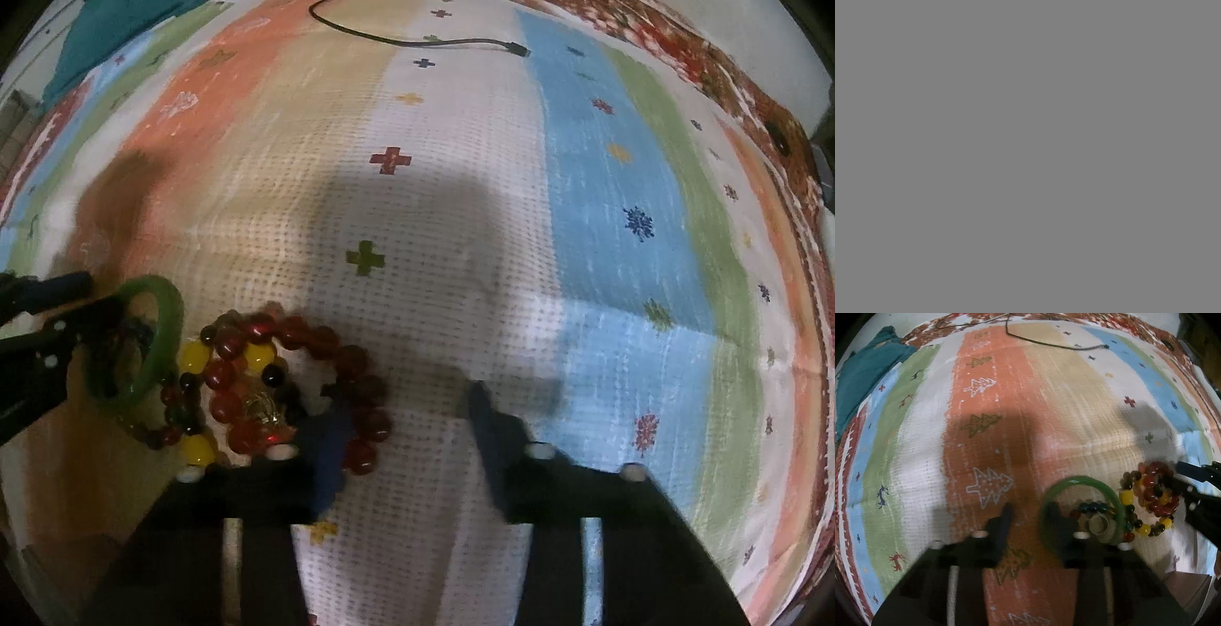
By what amount is the surface at (1071,379) deeper than the surface at (1089,504)? Round it.
=> Relative to the surface at (1089,504), the surface at (1071,379) is further back by 4 centimetres.
Tell me how far into the scene the cloth @ (920,457) sits, measured from the camera. Round it.
=> The cloth @ (920,457) has a depth from the camera of 13 centimetres.
Please tell me the depth of the surface at (1127,497) as seen from the camera. Round it.
=> Measured from the camera, the surface at (1127,497) is 12 centimetres away.
In this picture, how far from the camera is the surface at (1125,423)? Round it.
=> The distance between the lens and the surface at (1125,423) is 14 centimetres.
Tell me the distance from the viewpoint to the surface at (1058,528). Round it.
=> Relative to the camera, the surface at (1058,528) sits at a depth of 8 centimetres.
